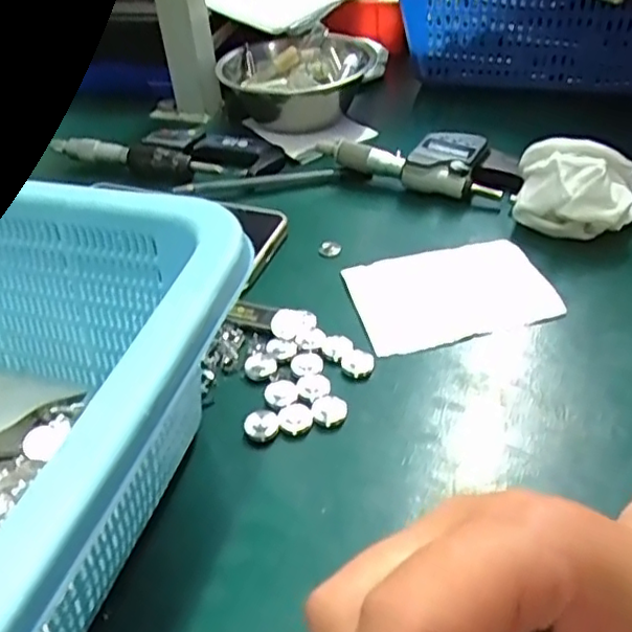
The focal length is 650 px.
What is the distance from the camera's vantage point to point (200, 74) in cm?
54.7

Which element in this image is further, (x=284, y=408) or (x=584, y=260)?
(x=584, y=260)

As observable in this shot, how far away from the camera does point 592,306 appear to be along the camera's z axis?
0.350 metres

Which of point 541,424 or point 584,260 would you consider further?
point 584,260

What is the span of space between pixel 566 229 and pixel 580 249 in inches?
0.60

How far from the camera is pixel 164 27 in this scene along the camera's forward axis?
531mm

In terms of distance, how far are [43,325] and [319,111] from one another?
297mm

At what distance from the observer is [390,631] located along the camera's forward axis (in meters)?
0.121

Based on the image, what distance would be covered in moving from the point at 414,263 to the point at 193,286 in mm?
189

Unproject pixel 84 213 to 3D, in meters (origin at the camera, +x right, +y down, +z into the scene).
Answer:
(-0.096, -0.042, 0.270)

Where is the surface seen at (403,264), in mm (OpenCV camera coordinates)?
(51, -31, 386)

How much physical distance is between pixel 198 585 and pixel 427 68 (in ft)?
1.545

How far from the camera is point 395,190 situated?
0.457 meters

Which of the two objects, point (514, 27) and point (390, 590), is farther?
point (514, 27)

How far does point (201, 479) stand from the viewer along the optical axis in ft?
0.926

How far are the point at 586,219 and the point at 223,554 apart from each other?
0.269m

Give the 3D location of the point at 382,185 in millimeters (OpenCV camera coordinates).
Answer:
(47, -92, 462)

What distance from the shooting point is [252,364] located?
1.076 ft

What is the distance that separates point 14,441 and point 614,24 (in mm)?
480

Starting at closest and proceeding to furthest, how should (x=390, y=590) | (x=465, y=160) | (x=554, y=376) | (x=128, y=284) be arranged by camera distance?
1. (x=390, y=590)
2. (x=128, y=284)
3. (x=554, y=376)
4. (x=465, y=160)

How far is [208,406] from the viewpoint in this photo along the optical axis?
0.316 metres

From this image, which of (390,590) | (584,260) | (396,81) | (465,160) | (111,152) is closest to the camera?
(390,590)

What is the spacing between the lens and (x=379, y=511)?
264 millimetres
